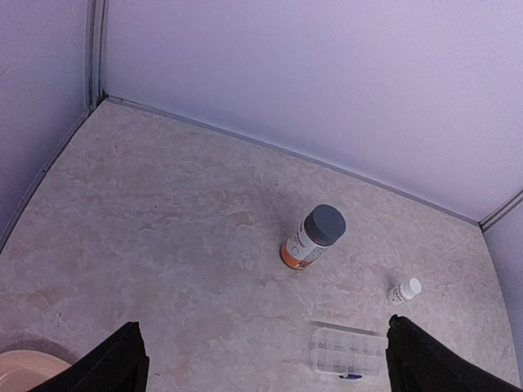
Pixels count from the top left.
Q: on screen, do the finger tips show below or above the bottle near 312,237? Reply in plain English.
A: In the photo, the finger tips are below the bottle near 312,237.
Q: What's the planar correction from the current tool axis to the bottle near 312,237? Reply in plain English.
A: To center the bottle near 312,237 on the tool axis, the gripper moves 6.5 cm right and 12.4 cm down.
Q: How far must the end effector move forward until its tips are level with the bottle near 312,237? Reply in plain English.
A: The along-axis distance from the fingertips to the bottle near 312,237 works out to 24.6 cm.
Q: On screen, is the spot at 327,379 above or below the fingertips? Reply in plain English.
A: The spot at 327,379 appears below the fingertips in the photo.
